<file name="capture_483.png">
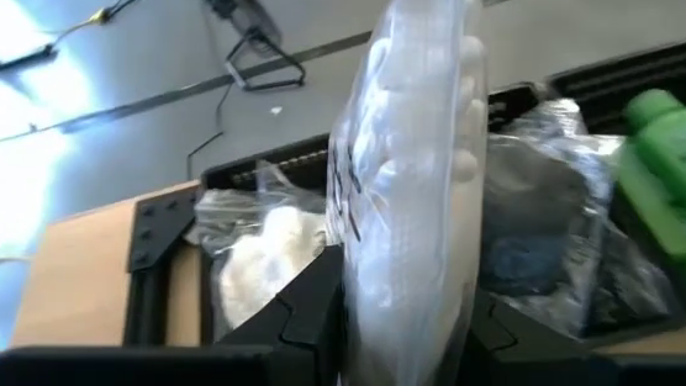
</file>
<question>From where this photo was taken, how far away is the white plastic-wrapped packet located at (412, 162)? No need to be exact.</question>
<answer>Approximately 3 inches.</answer>
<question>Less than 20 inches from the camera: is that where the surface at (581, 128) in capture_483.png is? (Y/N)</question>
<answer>Y</answer>
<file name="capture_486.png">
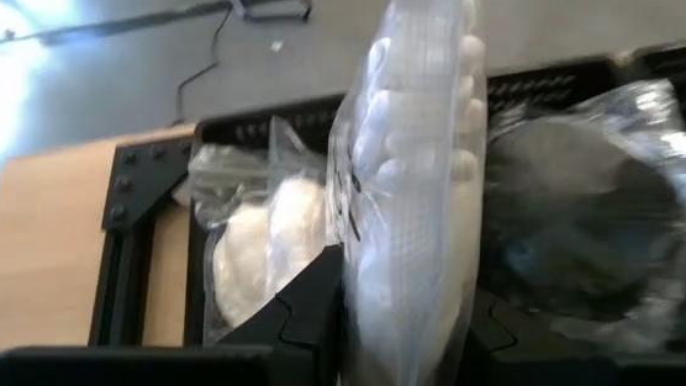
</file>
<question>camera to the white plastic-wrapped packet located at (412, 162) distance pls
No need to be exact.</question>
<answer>The depth is 3 inches.</answer>
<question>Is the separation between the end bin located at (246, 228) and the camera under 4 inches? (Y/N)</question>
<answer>N</answer>
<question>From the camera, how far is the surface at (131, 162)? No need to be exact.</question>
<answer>Around 10 inches.</answer>
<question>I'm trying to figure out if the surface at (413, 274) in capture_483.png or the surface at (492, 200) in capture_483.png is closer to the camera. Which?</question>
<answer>The surface at (413, 274) in capture_483.png is nearer the lens.</answer>
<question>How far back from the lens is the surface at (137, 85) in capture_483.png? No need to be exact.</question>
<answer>Around 74 inches.</answer>
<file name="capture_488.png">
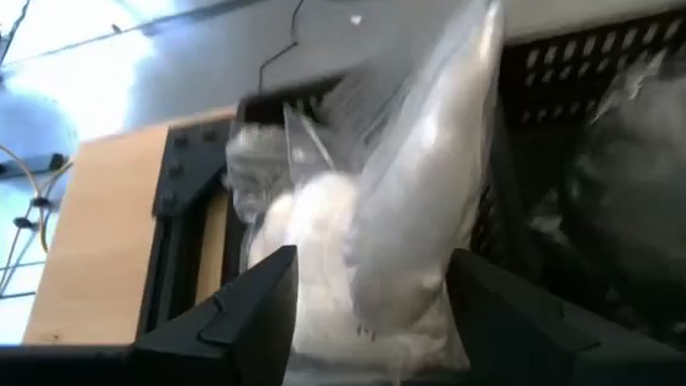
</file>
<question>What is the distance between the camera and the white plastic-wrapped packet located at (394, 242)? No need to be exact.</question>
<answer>About 4 inches from the camera.</answer>
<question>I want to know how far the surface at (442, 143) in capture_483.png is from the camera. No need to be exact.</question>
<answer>3 inches from the camera.</answer>
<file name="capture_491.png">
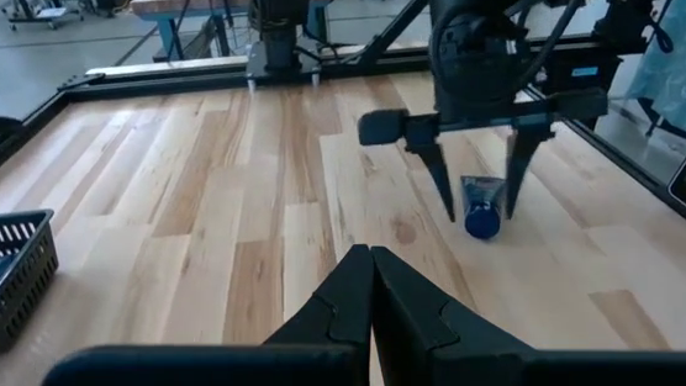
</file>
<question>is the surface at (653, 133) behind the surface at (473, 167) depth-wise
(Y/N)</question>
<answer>Y</answer>
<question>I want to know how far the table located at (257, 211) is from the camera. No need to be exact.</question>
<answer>Approximately 16 inches.</answer>
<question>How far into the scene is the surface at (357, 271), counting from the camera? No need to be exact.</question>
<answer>I'd estimate 3 inches.</answer>
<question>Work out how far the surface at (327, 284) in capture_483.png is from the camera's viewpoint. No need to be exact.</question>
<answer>It's 3 inches away.</answer>
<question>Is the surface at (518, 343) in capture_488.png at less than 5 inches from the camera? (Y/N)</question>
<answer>Y</answer>
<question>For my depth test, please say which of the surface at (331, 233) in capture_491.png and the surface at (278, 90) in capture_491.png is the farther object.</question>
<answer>The surface at (278, 90) in capture_491.png, I'd say.</answer>
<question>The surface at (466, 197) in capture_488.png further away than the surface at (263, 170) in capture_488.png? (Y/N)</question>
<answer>N</answer>
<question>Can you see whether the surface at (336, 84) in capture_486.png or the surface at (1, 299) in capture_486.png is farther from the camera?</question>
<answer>The surface at (336, 84) in capture_486.png is further away.</answer>
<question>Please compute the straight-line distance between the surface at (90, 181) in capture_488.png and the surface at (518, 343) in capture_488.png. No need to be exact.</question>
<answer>About 12 inches.</answer>
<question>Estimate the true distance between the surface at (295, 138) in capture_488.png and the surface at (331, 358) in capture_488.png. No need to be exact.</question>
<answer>3 inches or so.</answer>
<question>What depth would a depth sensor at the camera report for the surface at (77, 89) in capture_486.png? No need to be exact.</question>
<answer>Estimated at 62 inches.</answer>
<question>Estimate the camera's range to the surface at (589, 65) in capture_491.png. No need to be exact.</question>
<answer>Roughly 28 inches.</answer>
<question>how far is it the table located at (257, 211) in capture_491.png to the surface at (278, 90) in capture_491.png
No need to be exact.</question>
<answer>Straight line: 13 inches.</answer>
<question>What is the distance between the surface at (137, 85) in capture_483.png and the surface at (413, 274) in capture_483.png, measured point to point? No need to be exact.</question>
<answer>Approximately 85 inches.</answer>
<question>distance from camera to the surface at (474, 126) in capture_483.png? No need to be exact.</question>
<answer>Maybe 3 inches.</answer>
